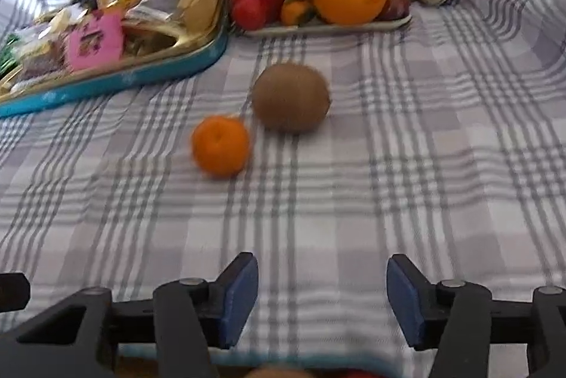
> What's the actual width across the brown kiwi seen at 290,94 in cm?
roughly 5.9 cm
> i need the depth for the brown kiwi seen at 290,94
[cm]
roughly 31.8 cm
